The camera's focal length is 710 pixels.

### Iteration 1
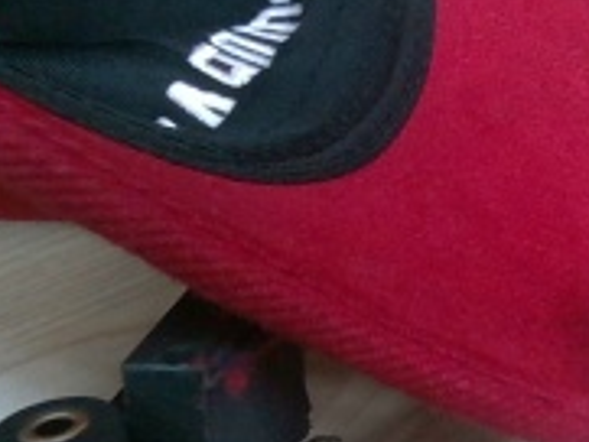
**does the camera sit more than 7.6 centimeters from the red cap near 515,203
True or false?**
true

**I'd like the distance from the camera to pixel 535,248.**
13 centimeters


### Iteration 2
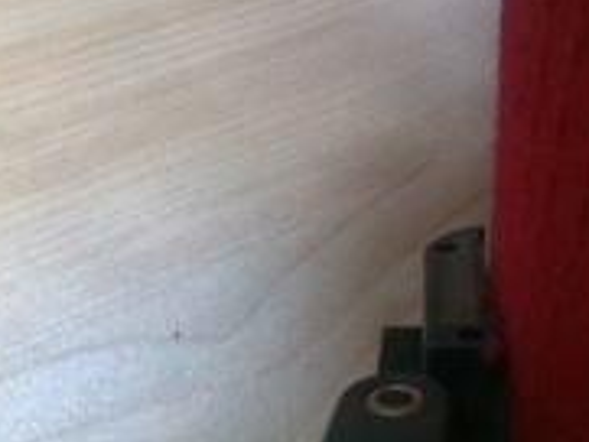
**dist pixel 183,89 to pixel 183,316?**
6 centimeters


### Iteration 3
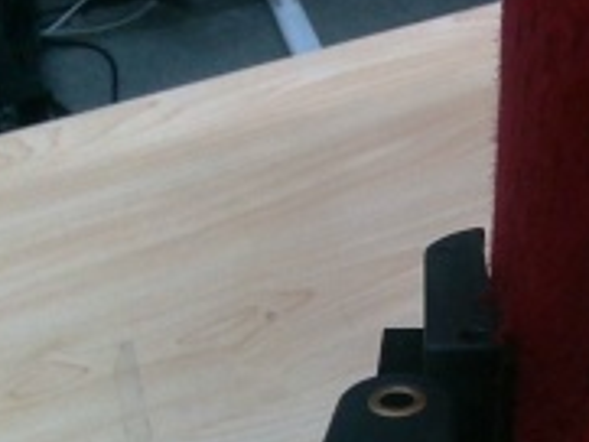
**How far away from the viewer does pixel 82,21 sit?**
188 centimeters

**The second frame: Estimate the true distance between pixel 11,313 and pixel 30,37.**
7 centimeters

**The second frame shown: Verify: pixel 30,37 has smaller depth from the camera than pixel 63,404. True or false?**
false


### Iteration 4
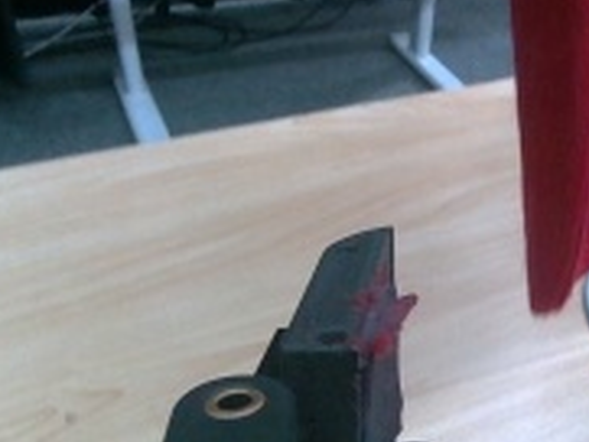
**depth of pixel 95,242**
40 centimeters

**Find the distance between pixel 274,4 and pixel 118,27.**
68 centimeters

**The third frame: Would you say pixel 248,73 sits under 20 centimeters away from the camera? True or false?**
false

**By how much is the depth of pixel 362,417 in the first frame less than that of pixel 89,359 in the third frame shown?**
18 centimeters

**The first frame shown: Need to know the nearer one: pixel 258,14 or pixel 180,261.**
pixel 180,261

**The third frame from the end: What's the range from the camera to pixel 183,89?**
17 centimeters

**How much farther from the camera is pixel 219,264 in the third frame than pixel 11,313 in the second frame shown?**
20 centimeters

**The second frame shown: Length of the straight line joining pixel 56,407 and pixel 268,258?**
5 centimeters

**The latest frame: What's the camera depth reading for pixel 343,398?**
8 centimeters

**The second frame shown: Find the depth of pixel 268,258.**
15 centimeters

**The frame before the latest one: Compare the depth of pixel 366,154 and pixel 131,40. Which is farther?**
pixel 131,40

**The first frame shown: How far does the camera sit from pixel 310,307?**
7 centimeters

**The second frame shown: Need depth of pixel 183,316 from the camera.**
14 centimeters

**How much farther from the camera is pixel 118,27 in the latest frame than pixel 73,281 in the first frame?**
148 centimeters

